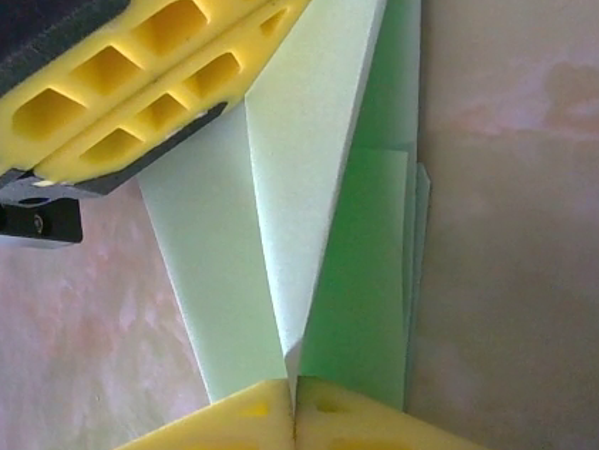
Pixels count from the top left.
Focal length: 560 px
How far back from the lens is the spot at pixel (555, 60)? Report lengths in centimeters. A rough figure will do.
7 centimeters
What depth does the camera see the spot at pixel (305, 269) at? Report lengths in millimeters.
95 millimeters
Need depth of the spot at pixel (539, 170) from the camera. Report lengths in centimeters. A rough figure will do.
7 centimeters
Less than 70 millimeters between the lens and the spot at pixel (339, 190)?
no
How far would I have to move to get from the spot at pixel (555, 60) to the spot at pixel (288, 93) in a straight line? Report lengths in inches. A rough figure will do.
2 inches
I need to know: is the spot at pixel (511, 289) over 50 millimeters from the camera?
yes
